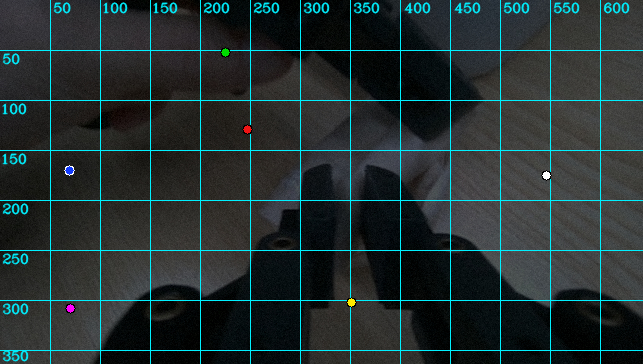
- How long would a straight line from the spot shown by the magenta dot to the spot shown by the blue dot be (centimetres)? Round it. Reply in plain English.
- I'd say 7 centimeters.
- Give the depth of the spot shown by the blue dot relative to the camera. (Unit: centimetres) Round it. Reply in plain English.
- Estimated at 17 centimeters.
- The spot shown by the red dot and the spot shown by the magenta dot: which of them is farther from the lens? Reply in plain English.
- That's the spot shown by the red dot.
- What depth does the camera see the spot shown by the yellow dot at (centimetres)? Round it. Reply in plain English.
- Depth: 13 centimeters.
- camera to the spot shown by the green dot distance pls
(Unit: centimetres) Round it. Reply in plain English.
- Looks like 9 centimeters.
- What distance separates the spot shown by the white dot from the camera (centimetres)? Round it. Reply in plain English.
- Roughly 15 centimeters from the viewpoint.
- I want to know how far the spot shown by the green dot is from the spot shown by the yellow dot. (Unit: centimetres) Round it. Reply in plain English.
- 10 centimeters or so.
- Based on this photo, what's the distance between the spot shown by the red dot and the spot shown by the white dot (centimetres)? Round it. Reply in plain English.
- It's about 15 centimeters.
